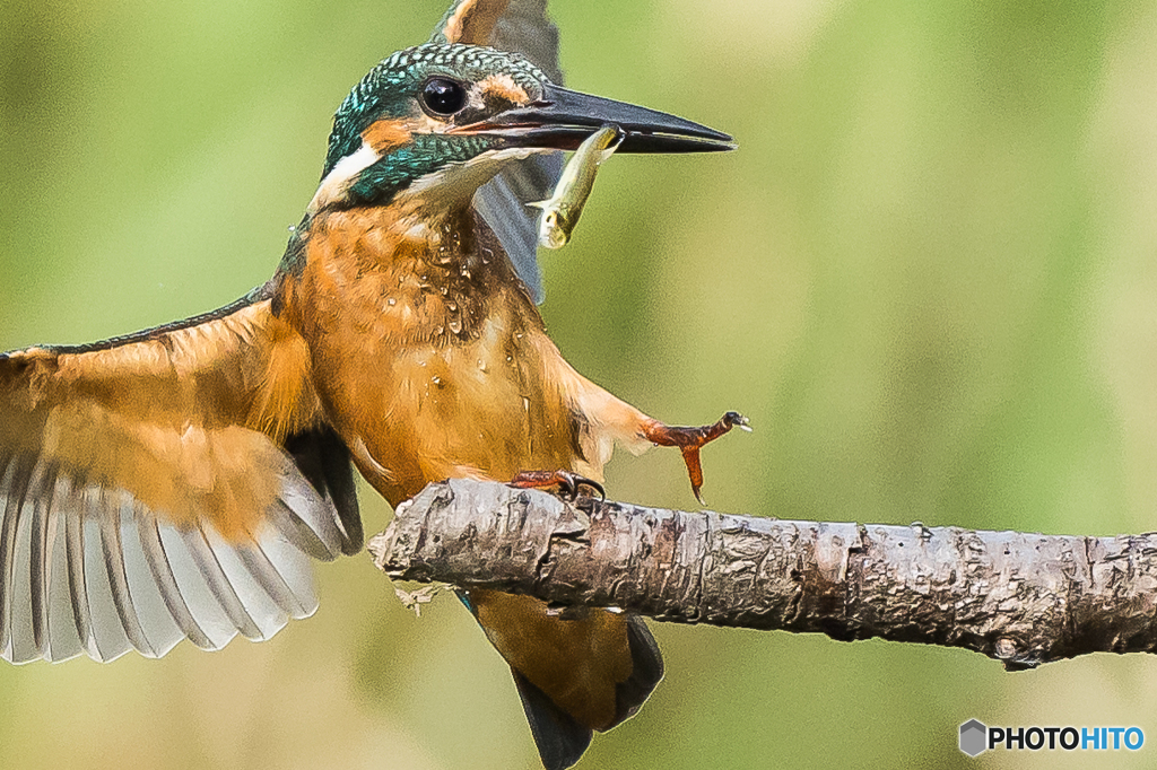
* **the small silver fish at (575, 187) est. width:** 6 millimeters.
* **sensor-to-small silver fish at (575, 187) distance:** 261 millimeters.
